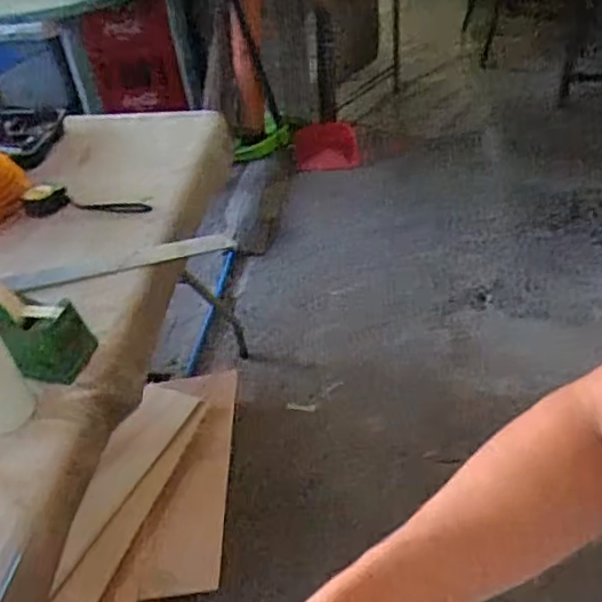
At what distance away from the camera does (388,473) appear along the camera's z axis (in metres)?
1.76

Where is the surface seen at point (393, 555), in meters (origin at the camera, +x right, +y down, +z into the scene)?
(0.052, 0.143, 0.391)

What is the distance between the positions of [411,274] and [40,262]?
1.27 m

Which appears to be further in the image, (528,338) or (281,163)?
(281,163)

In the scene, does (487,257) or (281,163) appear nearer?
(487,257)

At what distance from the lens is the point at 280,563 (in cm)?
150.4

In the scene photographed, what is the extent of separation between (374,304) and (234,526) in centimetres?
84.2

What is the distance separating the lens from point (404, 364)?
1982 millimetres

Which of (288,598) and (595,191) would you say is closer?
(288,598)

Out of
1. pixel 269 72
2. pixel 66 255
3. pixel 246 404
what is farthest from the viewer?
pixel 269 72

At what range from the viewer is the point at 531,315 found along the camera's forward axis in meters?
1.95

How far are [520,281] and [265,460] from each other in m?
0.95

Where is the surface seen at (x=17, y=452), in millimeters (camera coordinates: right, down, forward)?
(-333, 179, 795)

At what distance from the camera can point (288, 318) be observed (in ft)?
6.83

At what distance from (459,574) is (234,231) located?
1998 millimetres

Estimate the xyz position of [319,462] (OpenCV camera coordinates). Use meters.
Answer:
(0.045, 0.400, 1.710)

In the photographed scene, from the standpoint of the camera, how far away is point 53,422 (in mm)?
826

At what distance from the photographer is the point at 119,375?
0.92m

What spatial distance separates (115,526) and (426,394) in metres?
0.93

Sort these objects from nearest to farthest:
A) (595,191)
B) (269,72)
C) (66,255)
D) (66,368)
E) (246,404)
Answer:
(66,368), (66,255), (246,404), (595,191), (269,72)

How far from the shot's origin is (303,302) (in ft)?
6.90

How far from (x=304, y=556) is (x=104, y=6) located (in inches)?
79.11

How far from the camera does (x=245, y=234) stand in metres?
2.36
